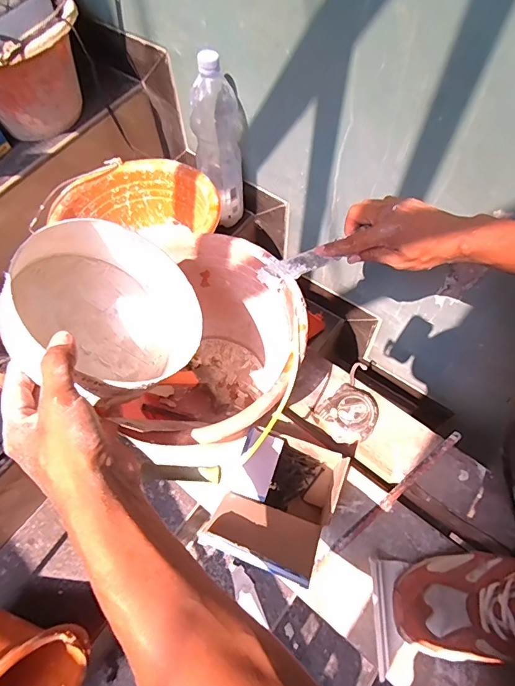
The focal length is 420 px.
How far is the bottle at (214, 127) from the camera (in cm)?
77.4
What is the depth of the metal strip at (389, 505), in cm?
58.6
